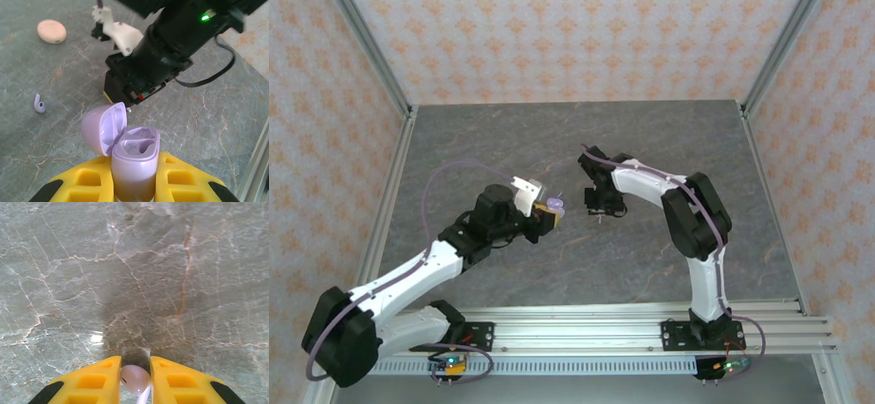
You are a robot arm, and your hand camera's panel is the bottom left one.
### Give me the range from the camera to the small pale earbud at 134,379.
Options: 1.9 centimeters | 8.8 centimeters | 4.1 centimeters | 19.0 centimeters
8.8 centimeters

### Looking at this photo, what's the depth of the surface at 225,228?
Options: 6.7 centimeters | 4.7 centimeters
6.7 centimeters

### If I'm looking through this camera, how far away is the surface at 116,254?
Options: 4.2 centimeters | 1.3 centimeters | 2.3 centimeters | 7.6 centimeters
7.6 centimeters

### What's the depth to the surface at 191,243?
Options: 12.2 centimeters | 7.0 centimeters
7.0 centimeters

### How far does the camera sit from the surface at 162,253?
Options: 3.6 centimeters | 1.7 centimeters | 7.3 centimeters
7.3 centimeters

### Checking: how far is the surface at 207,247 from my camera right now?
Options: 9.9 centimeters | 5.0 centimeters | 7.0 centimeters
7.0 centimeters

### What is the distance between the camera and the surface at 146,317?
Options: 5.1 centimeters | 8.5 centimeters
8.5 centimeters

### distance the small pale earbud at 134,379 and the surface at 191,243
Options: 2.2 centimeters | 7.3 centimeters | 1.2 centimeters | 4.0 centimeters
7.3 centimeters

